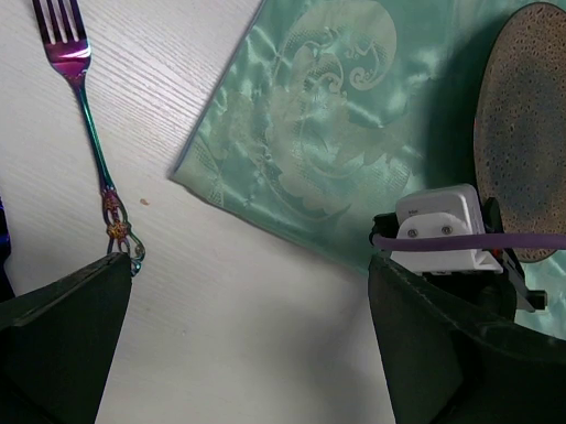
What's the depth of the surface at (133, 79) in this frame? Round it.
Answer:
29 centimeters
What's the depth of the surface at (433, 405) in this frame? Round it.
Answer:
9 centimeters
What's the depth of the surface at (35, 311) in this frame? Round it.
Answer:
9 centimeters
What's the depth of the surface at (346, 187) in this frame? Round it.
Answer:
37 centimeters
What's the depth of the surface at (261, 151) in this frame? Round it.
Answer:
33 centimeters
What's the depth of the surface at (418, 215) in this frame? Round it.
Answer:
24 centimeters
